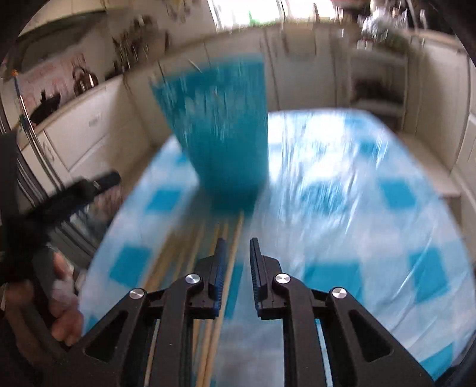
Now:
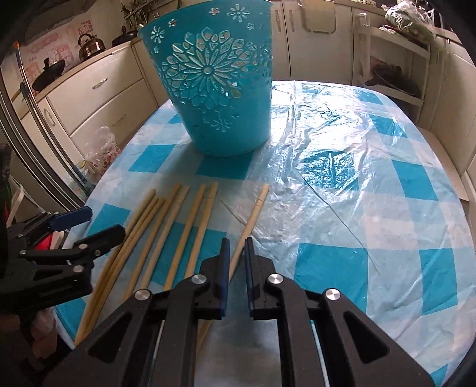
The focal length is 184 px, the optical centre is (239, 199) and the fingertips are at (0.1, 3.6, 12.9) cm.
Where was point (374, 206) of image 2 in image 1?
[364, 222]
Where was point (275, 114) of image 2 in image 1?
[271, 151]
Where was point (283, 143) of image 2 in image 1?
[281, 178]
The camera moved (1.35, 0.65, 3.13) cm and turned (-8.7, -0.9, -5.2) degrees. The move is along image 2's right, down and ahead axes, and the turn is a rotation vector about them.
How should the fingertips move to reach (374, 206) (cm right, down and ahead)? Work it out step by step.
Match in image 1: (364, 222)
Lens distortion: too large to triangulate
Depth by eye ≈ 13.4 cm
Right of the camera ≈ 12.3 cm
Down from the camera ≈ 0.6 cm
From the fingertips = (right, down, depth) − fingertips = (12.3, 0.6, 13.4) − (0.1, 3.6, 12.9) = (12.2, -3.0, 0.5) cm
Between the fingers? no
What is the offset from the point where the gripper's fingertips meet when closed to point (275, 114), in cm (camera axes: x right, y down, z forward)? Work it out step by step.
Match in image 1: (271, 151)
Lens distortion: small
With the camera's turn undone = (271, 151) rotated by (8.7, 0.9, 5.2) degrees = (282, 123)
Shift in y = 123 − 114 = 9 px, too small to triangulate
Depth by eye ≈ 24.8 cm
Right of the camera ≈ 5.4 cm
Down from the camera ≈ -12.7 cm
From the fingertips = (right, down, depth) − fingertips = (5.4, -12.7, 24.8) − (0.1, 3.6, 12.9) = (5.3, -16.3, 11.9) cm
Between the fingers? no
